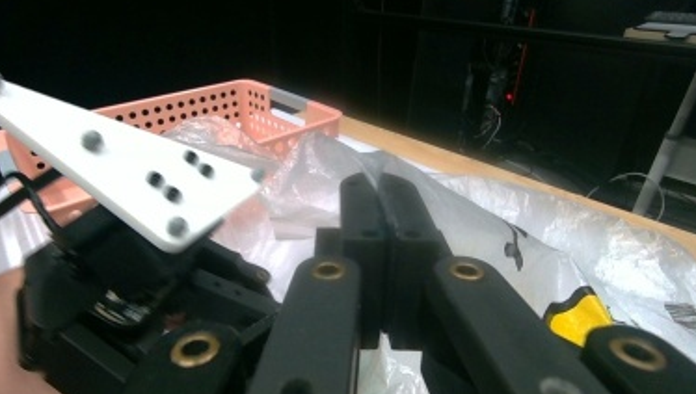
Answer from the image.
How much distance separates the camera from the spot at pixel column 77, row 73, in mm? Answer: approx. 890 mm
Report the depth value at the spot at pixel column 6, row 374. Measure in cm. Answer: approx. 14.3 cm
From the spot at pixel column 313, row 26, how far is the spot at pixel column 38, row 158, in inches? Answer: approx. 44.6 in
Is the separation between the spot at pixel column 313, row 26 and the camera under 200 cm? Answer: yep
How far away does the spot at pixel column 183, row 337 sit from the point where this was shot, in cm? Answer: approx. 5.7 cm
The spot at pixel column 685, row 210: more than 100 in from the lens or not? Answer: nope
